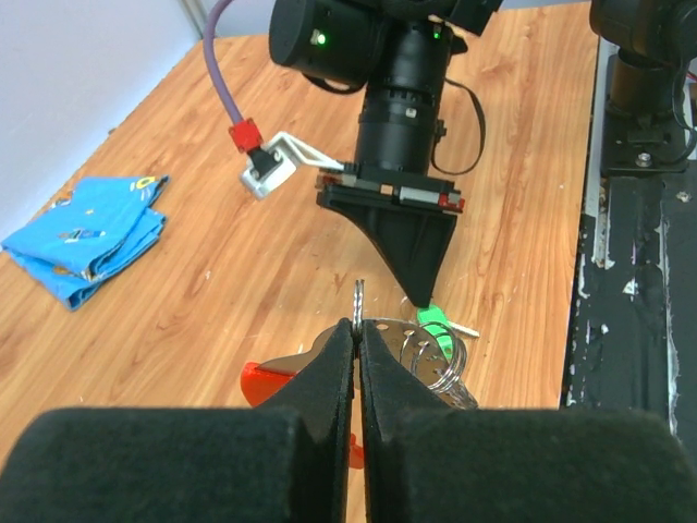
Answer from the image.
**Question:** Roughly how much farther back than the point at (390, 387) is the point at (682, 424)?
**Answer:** 20.3 centimeters

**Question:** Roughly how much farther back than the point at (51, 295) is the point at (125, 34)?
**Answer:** 25.9 centimeters

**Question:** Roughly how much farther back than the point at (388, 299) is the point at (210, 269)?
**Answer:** 8.8 centimeters

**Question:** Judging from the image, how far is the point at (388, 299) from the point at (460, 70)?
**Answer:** 36.3 centimeters

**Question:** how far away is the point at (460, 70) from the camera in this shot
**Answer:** 61.6 centimeters

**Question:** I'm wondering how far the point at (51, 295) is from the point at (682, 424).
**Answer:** 62.3 centimeters

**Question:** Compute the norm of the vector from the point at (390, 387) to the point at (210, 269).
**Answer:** 44.7 centimeters

